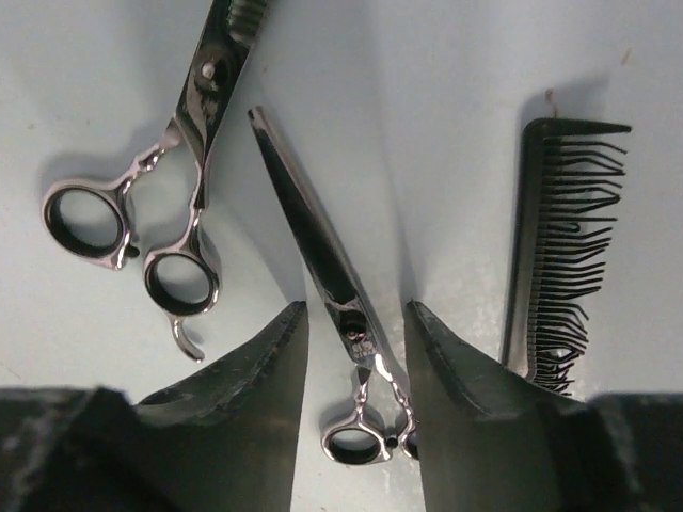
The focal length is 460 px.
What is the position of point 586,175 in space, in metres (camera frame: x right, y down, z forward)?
(0.065, -0.021, 0.118)

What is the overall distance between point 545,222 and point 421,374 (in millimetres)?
56

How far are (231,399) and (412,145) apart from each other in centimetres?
7.9

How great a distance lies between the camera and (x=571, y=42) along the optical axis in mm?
105

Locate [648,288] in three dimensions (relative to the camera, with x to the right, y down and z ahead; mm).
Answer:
(95, 10, 138)

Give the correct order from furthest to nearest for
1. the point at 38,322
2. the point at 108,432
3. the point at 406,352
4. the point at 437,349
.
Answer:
1. the point at 38,322
2. the point at 406,352
3. the point at 437,349
4. the point at 108,432

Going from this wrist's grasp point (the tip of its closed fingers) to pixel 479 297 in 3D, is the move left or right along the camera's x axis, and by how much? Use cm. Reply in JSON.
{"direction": "right", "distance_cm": 3.9}

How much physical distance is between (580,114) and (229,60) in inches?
3.40

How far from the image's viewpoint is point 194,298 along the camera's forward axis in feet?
0.495

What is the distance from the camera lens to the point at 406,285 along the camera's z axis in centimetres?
14.4

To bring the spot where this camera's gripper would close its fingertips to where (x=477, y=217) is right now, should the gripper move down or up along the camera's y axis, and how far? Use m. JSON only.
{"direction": "up", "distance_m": 0.029}

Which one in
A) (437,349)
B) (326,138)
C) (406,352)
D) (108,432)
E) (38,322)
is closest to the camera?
(108,432)

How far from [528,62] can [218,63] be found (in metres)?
0.074

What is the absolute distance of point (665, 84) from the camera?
108 millimetres

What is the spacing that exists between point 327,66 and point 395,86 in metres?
0.017

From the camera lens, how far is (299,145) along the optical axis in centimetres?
12.2

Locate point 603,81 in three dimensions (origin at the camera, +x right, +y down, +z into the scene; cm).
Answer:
(6.4, -4.2, 10.8)

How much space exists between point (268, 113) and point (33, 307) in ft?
0.361

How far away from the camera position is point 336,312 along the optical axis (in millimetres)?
146

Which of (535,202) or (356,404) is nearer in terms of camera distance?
(535,202)

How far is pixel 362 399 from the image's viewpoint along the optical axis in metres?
0.171

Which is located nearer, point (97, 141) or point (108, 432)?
point (108, 432)

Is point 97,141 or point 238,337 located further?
point 238,337

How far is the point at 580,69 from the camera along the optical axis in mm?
107

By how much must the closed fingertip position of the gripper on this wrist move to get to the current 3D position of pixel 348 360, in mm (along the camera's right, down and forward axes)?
(-2, 19, 13)

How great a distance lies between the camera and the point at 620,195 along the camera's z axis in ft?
0.398

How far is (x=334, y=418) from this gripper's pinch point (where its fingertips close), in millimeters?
56
